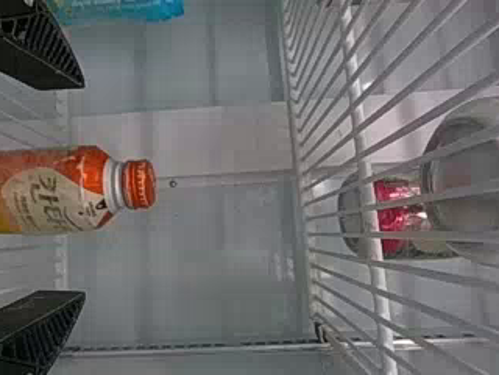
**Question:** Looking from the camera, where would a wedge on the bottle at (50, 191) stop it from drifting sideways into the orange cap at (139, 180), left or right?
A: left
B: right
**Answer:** B: right

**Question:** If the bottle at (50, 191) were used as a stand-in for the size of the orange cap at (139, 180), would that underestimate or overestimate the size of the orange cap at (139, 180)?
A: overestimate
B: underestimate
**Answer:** A: overestimate

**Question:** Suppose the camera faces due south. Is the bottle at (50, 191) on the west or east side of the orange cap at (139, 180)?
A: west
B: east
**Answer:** B: east

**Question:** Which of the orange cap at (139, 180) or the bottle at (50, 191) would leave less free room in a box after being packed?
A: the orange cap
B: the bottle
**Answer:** B: the bottle

